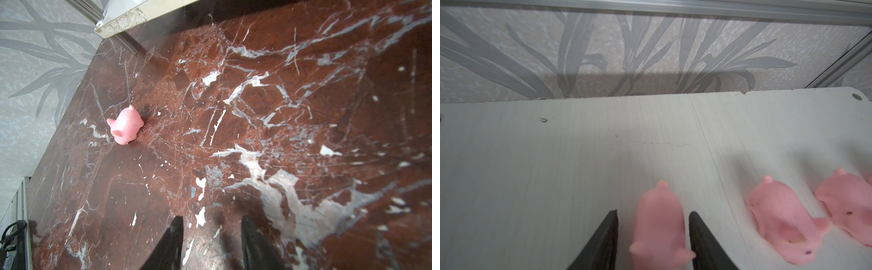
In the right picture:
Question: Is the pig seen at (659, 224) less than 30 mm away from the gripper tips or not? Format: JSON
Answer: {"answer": true}

